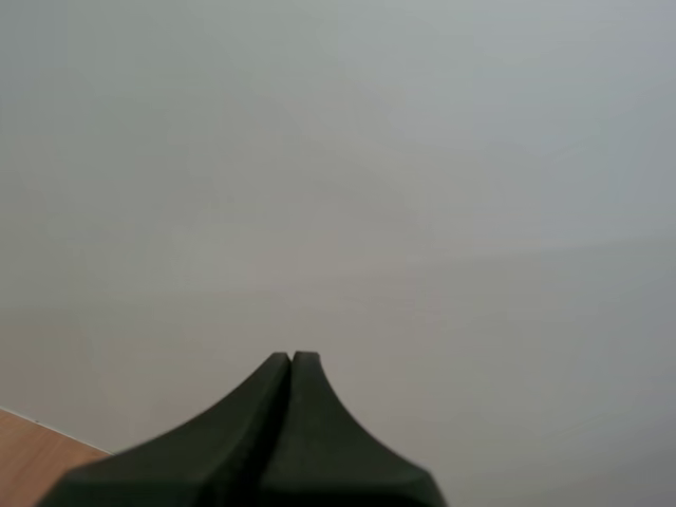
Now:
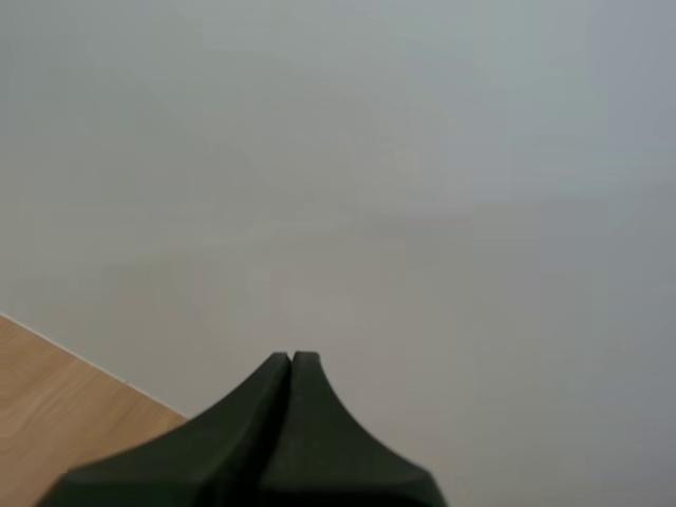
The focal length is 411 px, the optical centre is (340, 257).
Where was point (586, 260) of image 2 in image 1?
[436, 322]
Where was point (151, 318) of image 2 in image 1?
[55, 365]
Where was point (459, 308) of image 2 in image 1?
[337, 359]
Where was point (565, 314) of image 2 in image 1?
[425, 363]
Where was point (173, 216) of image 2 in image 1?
[63, 277]
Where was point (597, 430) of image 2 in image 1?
[462, 451]
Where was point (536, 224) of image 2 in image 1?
[391, 294]
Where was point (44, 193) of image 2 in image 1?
out of view
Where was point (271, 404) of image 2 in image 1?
on the gripper
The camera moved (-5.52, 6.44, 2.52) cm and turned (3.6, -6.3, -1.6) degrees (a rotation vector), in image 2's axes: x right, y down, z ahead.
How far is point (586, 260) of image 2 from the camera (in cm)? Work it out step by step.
In image 1: (436, 322)
Lens distortion: small
With the camera's turn undone = (436, 322) rotated by (-3.6, 6.3, 1.6) degrees = (484, 355)
Shift in x = 484 − 586 = -102 px
Pixels from centre = 484 − 340 = 144 px
Depth = (focal length × move right − pixels from centre × move ahead) ÷ shift = (411 × (-5.52) − 144 × 2.52) ÷ (-102) = (-2268.72 − 362.88) ÷ (-102) = -2631.6 ÷ (-102) = 25.8 cm
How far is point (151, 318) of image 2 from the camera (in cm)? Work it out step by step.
In image 1: (55, 365)
Lens distortion: small
With the camera's turn undone = (55, 365) rotated by (-3.6, 6.3, 1.6) degrees = (110, 378)
Shift in y = 378 − 318 = 60 px
Pixels from centre = 378 − 257 = 121 px
Depth = (focal length × move down − pixels from centre × move ahead) ÷ shift = (411 × 6.44 − 121 × 2.52) ÷ 60 = (2646.84 − 304.92) ÷ 60 = 2341.92 ÷ 60 = 39.0 cm
